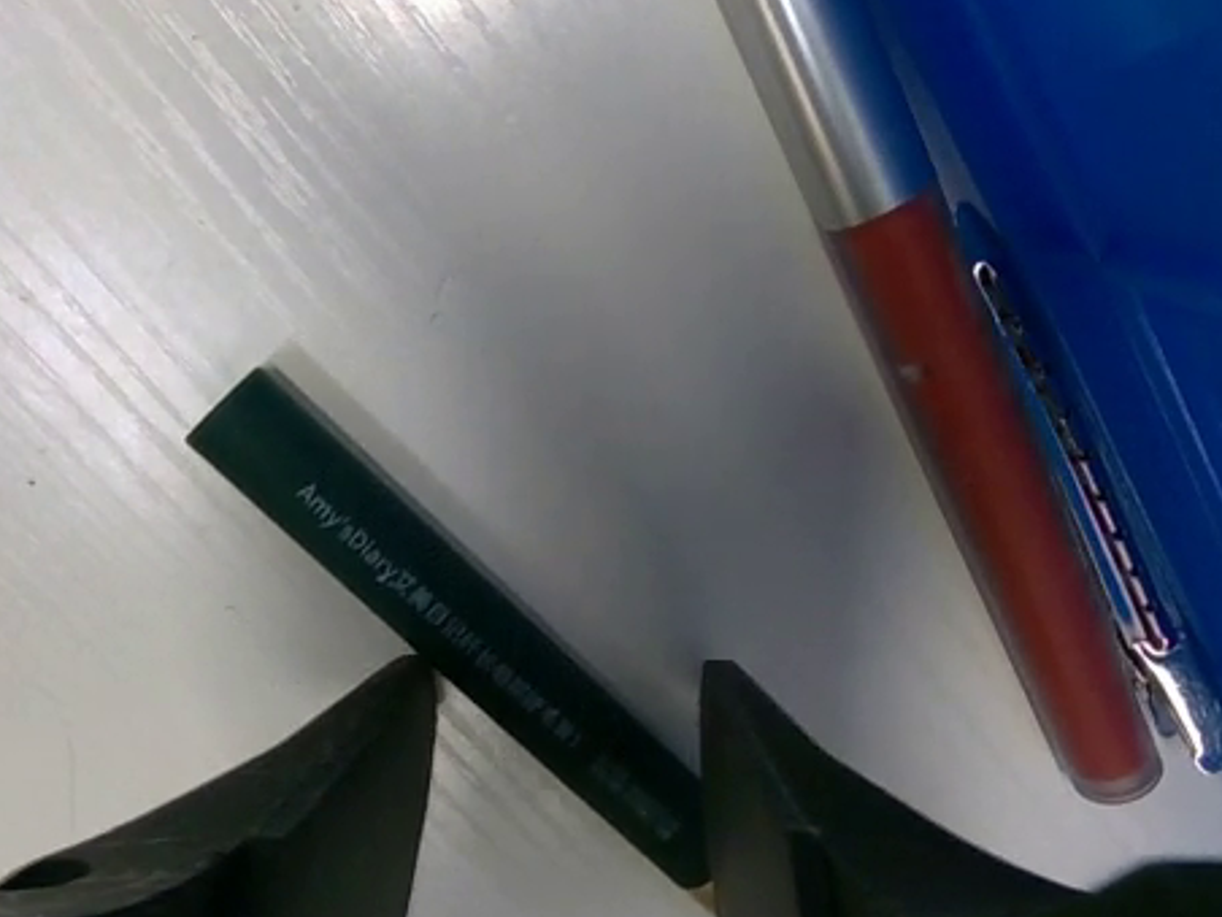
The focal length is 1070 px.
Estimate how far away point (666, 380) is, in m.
0.14
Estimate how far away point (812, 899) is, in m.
0.07
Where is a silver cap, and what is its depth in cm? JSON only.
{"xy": [820, 79], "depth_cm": 11.9}
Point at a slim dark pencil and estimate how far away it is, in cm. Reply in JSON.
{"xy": [450, 609], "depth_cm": 13.9}
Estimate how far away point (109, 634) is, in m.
0.14
